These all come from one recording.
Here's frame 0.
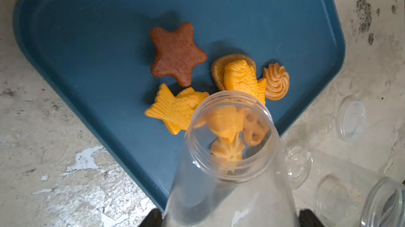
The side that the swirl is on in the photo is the right.
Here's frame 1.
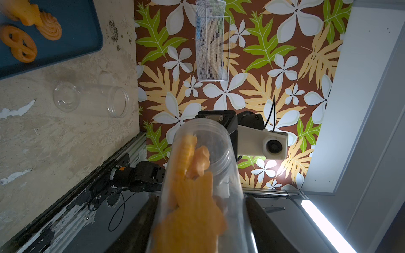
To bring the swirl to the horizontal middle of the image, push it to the right.
